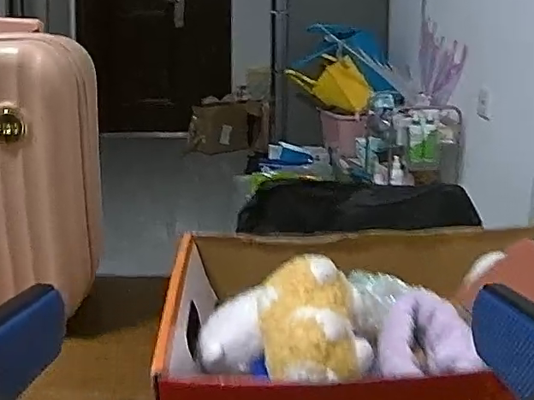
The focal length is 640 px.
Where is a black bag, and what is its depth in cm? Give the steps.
Location: (281, 207)
Edge pixels: (243, 207), (474, 207)
Size in the image = 474 − 243 = 231 px
True size ≈ 47.6 cm
Depth = focal length × true size ÷ size in the image = 640 × 47.6 ÷ 231 = 131.9 cm
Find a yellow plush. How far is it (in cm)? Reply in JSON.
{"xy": [309, 338], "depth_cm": 35.0}
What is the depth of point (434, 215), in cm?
128.5
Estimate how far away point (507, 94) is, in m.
1.758
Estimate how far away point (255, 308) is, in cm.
41.9
